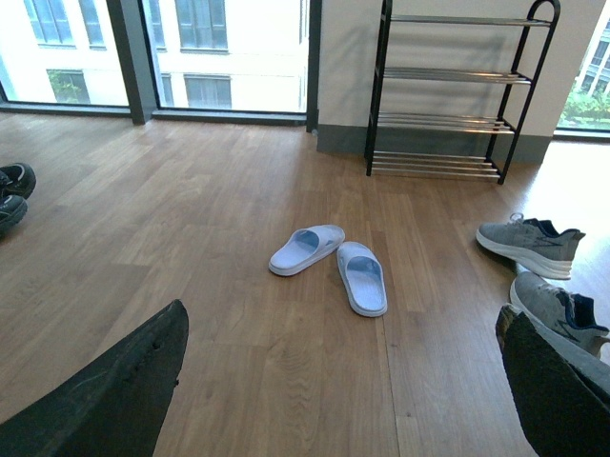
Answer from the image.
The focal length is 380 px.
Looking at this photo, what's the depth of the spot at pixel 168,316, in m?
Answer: Around 0.09 m.
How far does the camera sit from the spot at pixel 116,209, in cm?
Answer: Around 116 cm.
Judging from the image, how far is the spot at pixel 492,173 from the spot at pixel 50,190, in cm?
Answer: Around 158 cm.
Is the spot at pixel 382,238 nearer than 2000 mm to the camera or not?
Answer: Yes.
